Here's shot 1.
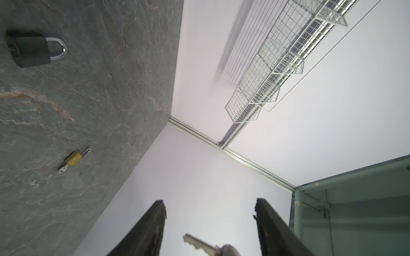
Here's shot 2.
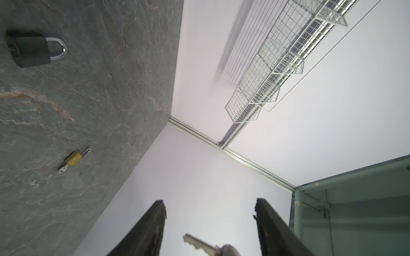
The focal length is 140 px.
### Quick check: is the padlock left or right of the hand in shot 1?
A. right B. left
B

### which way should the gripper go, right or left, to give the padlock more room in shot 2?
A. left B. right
B

